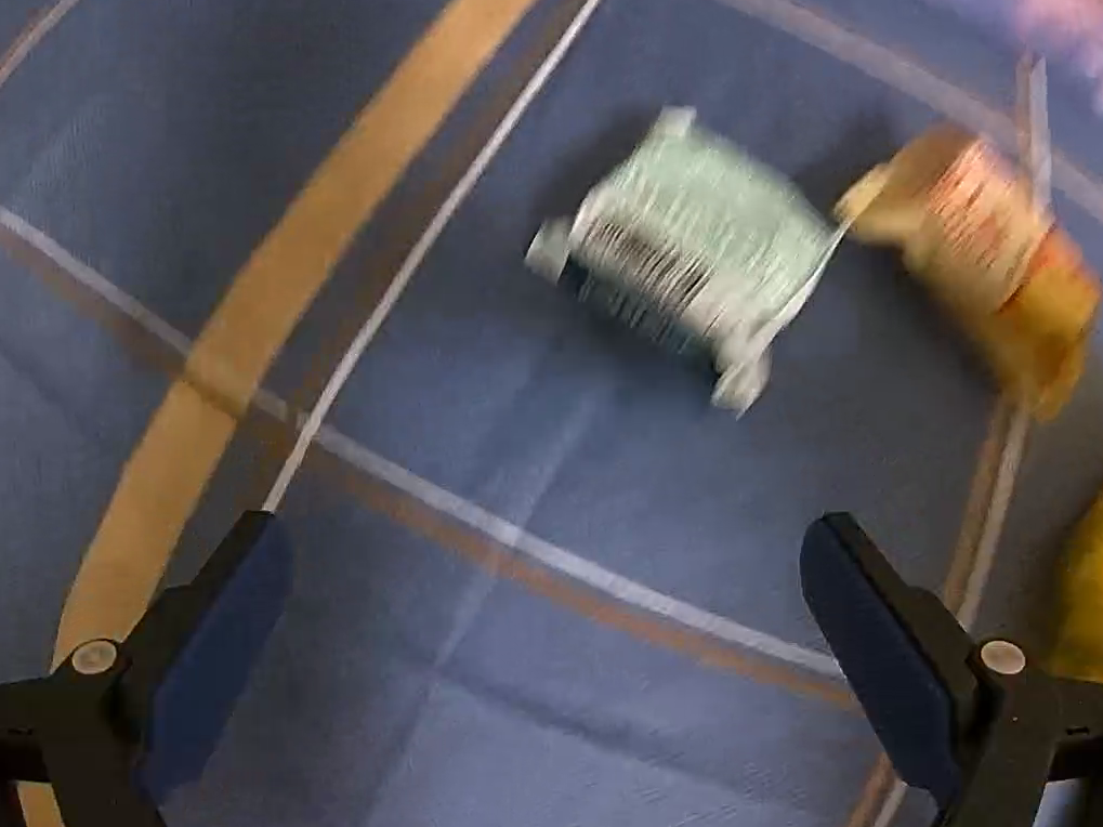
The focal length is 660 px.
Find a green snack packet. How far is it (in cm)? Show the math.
Pixel: (693, 244)
Edge pixels: (602, 181), (790, 321)
Size in pixels = sqrt((790 - 602)^2 + (321 - 181)^2) = 234 px
Physical size ≈ 6.2 cm
Distance = focal length * physical size / size in pixels = 660 * 6.2 / 234 = 17.5 cm
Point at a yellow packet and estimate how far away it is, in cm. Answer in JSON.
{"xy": [963, 224], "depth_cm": 16.6}
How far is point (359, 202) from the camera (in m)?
0.195
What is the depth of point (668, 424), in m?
0.177
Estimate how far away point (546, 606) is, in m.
0.159
